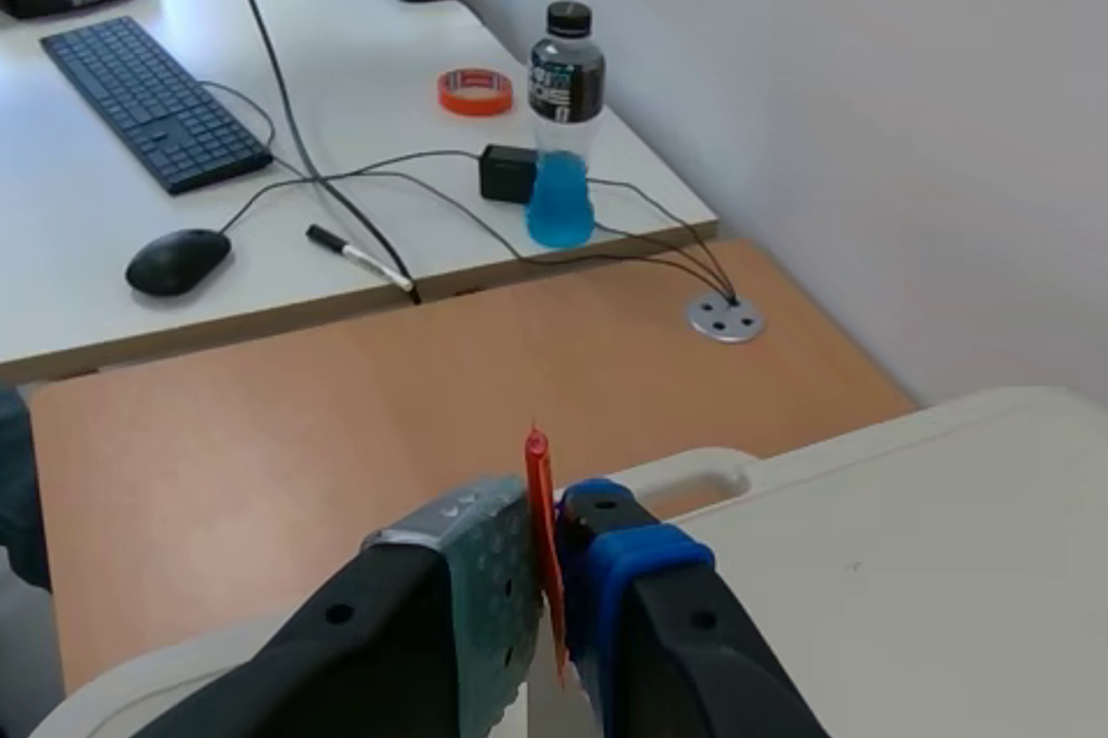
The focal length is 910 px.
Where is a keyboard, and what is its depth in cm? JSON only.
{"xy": [139, 93], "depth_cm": 102.3}
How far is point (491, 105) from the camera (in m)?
1.088
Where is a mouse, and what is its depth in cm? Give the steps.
Position in the image: (179, 262)
Endpoints: (159, 239), (198, 285)
Size in pixels = √((198 − 159)² + (285 − 239)²) = 60 px
Physical size ≈ 5.4 cm
Distance = focal length × physical size ÷ size in pixels = 910 × 5.4 ÷ 60 = 81.9 cm
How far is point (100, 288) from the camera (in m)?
0.807
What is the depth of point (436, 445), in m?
0.732
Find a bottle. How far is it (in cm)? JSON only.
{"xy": [558, 163], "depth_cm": 88.3}
